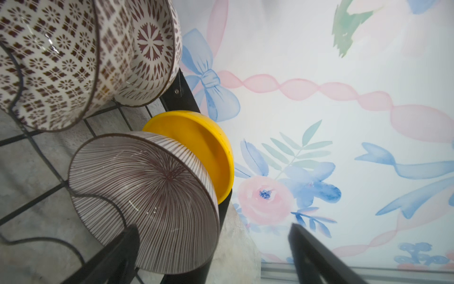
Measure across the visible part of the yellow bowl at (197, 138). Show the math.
True size: about 9.0 cm
Edge pixels: (164, 112), (233, 179)
Size in pixels = sqrt((233 - 164)^2 + (179 - 112)^2) = 96 px
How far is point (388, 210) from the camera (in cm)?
29.0
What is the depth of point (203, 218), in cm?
13.3
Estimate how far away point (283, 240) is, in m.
0.406
